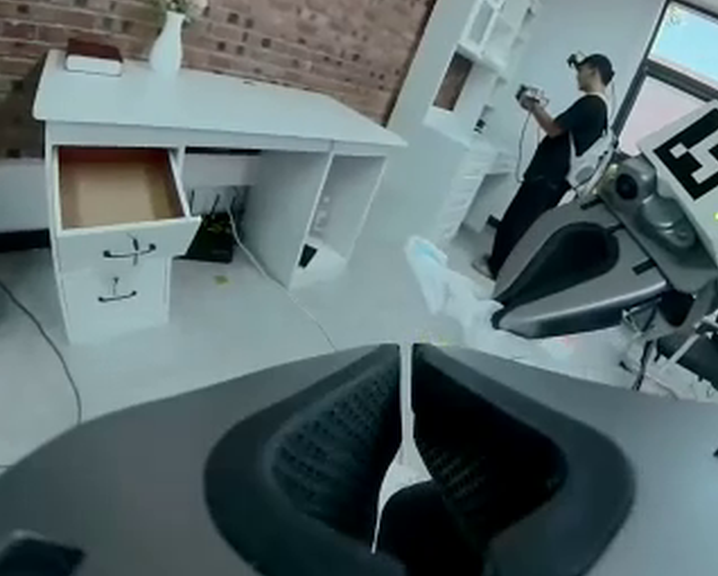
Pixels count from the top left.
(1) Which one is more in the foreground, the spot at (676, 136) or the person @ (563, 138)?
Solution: The spot at (676, 136)
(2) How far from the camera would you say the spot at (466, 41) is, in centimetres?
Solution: 153.8 centimetres
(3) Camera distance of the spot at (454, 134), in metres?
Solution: 1.796 metres
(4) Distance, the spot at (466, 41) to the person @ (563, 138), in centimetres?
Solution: 81.8 centimetres
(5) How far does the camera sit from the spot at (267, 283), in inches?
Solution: 61.4 inches
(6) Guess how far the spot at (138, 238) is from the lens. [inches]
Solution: 27.8 inches
